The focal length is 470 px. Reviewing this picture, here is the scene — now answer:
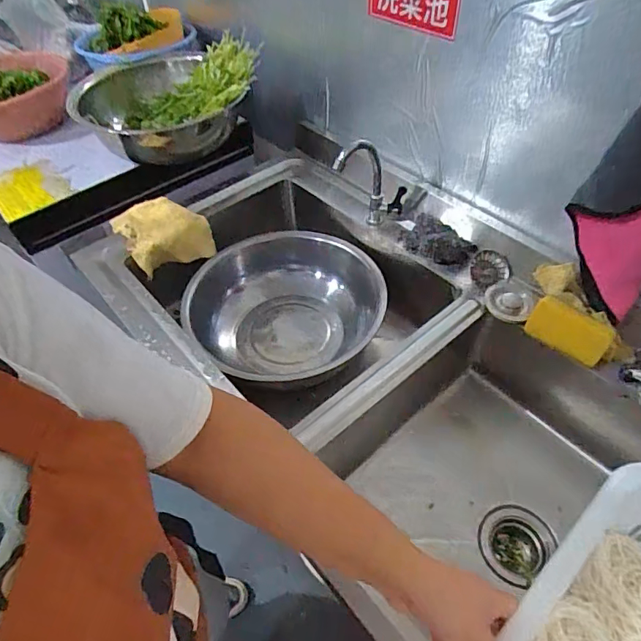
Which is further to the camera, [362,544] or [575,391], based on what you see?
[575,391]

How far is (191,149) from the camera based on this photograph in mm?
1028

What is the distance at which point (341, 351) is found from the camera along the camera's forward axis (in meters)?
0.95

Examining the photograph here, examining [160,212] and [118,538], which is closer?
[118,538]

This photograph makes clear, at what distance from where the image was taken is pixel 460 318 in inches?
30.67

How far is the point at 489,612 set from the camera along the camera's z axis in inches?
14.01

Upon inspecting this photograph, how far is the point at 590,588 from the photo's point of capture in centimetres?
47.1

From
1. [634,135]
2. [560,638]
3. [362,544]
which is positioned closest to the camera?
[362,544]

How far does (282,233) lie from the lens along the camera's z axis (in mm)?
1054

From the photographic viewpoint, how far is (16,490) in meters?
0.21

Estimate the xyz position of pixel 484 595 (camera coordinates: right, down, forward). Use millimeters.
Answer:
(126, 211, 362)

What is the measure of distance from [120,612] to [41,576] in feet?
0.17

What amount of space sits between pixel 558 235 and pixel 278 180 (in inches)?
23.72

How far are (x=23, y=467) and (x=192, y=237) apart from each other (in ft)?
2.67

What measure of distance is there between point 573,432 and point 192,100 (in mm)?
1032

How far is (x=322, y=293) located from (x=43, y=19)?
1.16 metres

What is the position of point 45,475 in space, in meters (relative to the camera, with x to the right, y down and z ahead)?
(-0.129, 0.073, 0.221)

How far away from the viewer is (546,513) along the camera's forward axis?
0.72m

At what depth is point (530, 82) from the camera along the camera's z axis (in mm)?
700

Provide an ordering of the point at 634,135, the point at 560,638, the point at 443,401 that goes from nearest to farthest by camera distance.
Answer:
the point at 560,638
the point at 634,135
the point at 443,401

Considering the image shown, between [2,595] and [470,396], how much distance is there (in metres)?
0.79

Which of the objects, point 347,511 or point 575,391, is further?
point 575,391

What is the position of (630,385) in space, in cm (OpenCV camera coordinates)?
(44.3, 9.3, 67.4)
